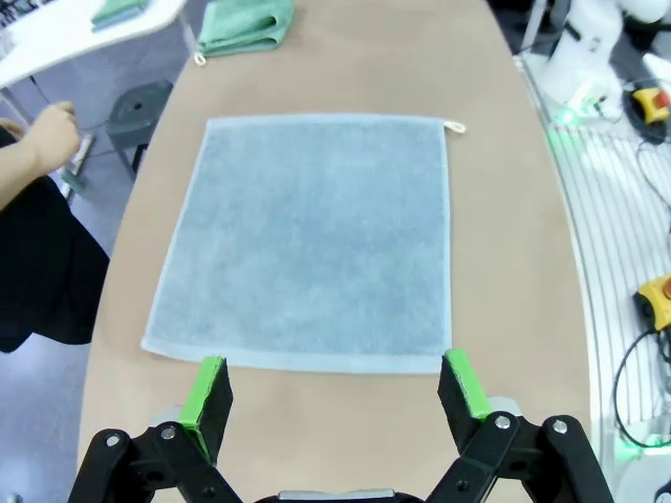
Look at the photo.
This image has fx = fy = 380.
| measured distance the blue towel at 308,242 to the green towel at 246,23 (millimeters) | 470 |
| camera-nearest of the surface at 164,70 and the surface at 300,228 | surface at 300,228 |
| camera range to the green towel at 246,23 (millimeters) | 603 |
| camera proximity the surface at 235,375 vs the surface at 190,422 | surface at 190,422 |
| the blue towel at 308,242 depth (millimeters) | 436 |
| the surface at 392,354 distance from lens (millimeters) | 378 |
| the surface at 469,154 camera range (millimeters) | 473 |
| depth at the surface at 26,385 (millimeters) | 1272 |
